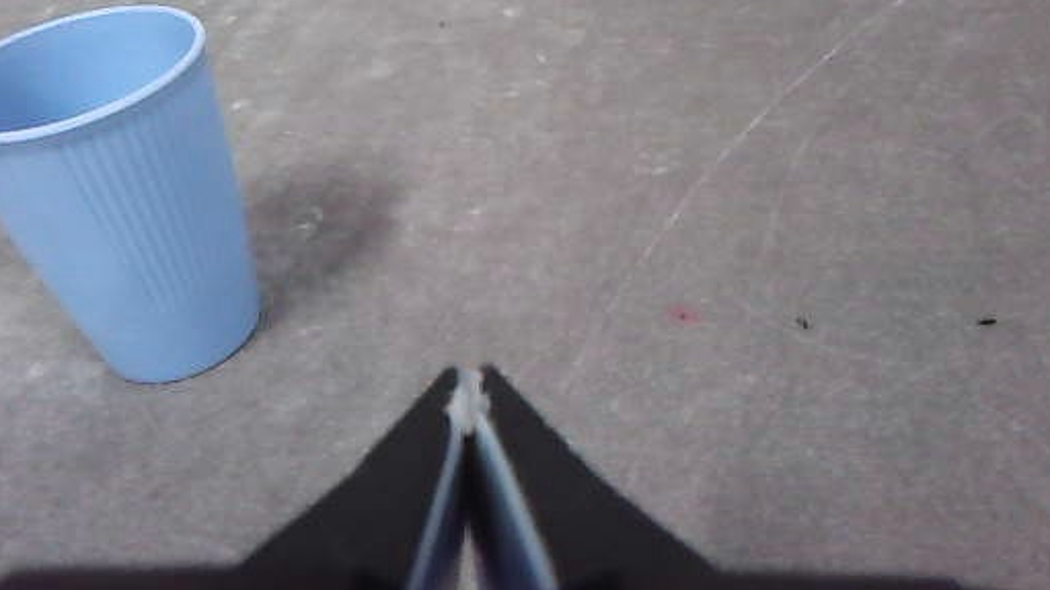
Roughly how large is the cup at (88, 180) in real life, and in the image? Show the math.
True size ≈ 12.1 cm
Opposite edges: (53, 21), (132, 379)
Size in pixels = √((132 - 53)² + (379 - 21)²) = 367 px
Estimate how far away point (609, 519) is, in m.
0.088
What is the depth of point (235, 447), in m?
0.284
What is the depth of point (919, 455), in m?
0.243
